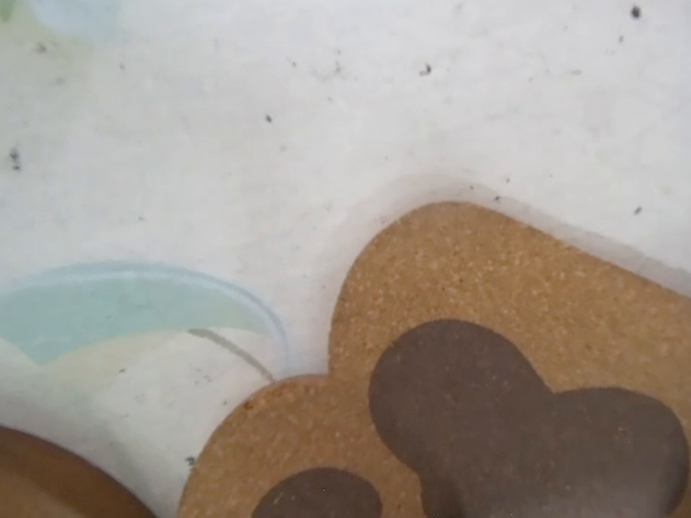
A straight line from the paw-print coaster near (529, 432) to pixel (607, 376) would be 1.9 centimetres long.
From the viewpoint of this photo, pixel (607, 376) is 8.8 centimetres away.
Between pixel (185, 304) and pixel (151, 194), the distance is 2.1 centimetres.
